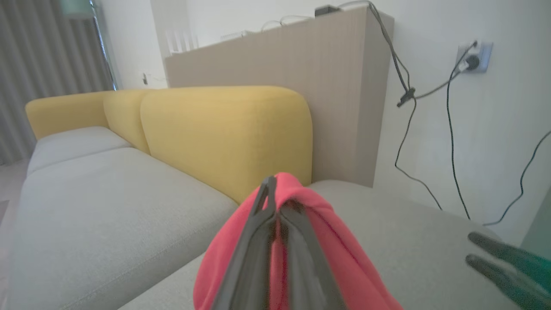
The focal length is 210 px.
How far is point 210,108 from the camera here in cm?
73.5

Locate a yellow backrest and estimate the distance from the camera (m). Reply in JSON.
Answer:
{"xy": [224, 129], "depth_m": 0.684}

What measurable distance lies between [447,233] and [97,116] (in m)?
2.526

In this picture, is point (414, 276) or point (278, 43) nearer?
point (414, 276)

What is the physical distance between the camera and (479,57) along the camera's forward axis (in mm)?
545

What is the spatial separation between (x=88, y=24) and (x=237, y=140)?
3.026m

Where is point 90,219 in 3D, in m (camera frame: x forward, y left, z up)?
(0.568, 0.505, -0.198)

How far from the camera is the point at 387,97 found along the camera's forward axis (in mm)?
737

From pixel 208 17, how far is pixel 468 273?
5.505 ft

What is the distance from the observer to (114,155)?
1079 mm

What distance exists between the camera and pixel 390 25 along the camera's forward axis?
0.674 meters

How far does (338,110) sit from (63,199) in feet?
3.194

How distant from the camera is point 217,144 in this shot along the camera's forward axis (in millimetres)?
724

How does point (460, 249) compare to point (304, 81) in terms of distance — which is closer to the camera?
point (460, 249)

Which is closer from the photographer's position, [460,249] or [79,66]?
[460,249]

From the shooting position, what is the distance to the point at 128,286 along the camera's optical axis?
0.437m

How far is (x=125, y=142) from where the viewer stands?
4.644 ft

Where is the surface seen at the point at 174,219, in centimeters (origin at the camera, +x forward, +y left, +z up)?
(57.2, 26.9, -19.5)
